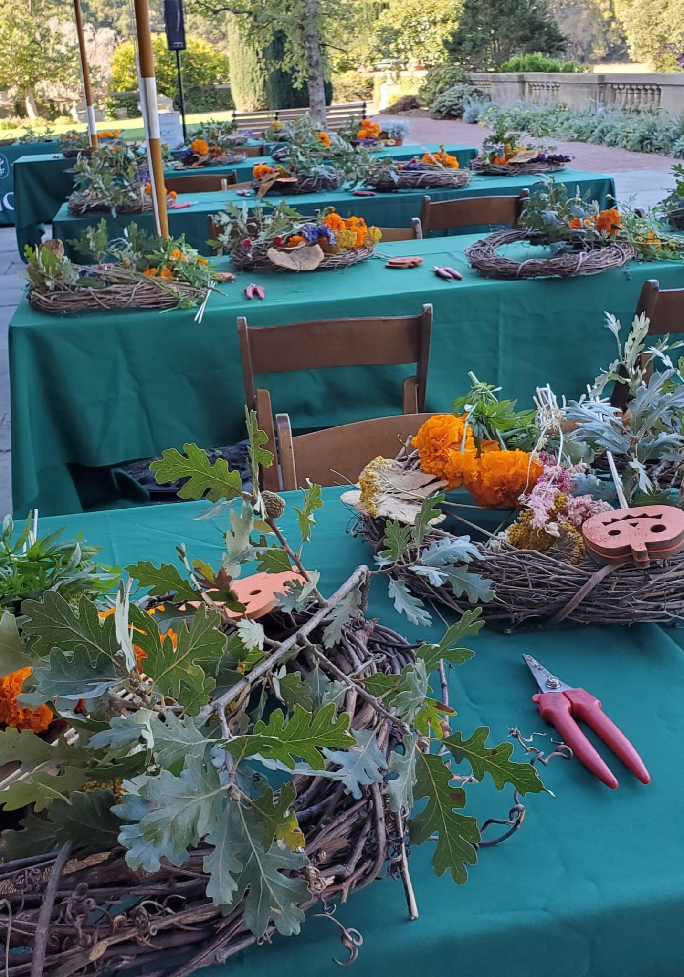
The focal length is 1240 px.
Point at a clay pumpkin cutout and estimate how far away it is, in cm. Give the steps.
Pixel: (257, 593)
Edge pixels: (190, 606), (299, 575)
Size in pixels = sqrt((299 - 190)**2 + (606 - 575)**2) = 113 px
Actual size ~ 14.3 cm
Depth = focal length * actual size / size in pixels = 1240 * 14.3 / 113 = 156.9 cm
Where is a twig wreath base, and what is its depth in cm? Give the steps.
Pixel: (113, 296)
Edge pixels: (29, 300), (203, 292)
Size in pixels = sqrt((203 - 29)**2 + (300 - 292)**2) = 174 px
Actual size ~ 37.4 cm
Depth = focal length * actual size / size in pixels = 1240 * 37.4 / 174 = 266.5 cm
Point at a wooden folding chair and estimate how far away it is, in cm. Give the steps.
Pixel: (333, 354)
Edge pixels: (243, 373), (429, 338)
Size in pixels = sqrt((429 - 243)**2 + (373 - 338)**2) = 189 px
Actual size ~ 35.3 cm
Depth = focal length * actual size / size in pixels = 1240 * 35.3 / 189 = 231.6 cm
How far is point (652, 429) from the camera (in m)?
1.70
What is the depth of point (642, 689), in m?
1.53
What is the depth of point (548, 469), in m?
1.65
